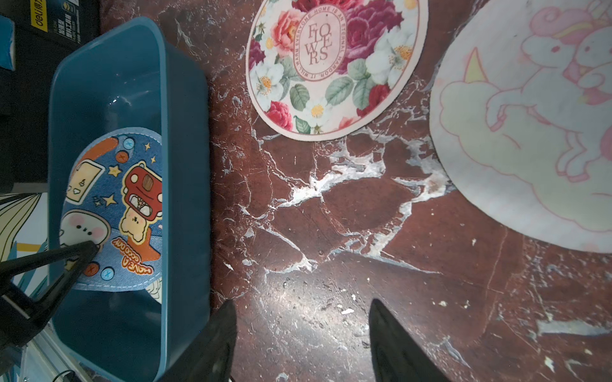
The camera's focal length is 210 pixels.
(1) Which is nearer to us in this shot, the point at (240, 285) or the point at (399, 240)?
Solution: point at (399, 240)
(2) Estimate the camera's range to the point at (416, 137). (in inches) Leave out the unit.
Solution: 7.0
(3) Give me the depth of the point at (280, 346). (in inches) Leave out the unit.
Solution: 8.9
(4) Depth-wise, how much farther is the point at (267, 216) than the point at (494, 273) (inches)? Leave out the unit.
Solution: 3.1
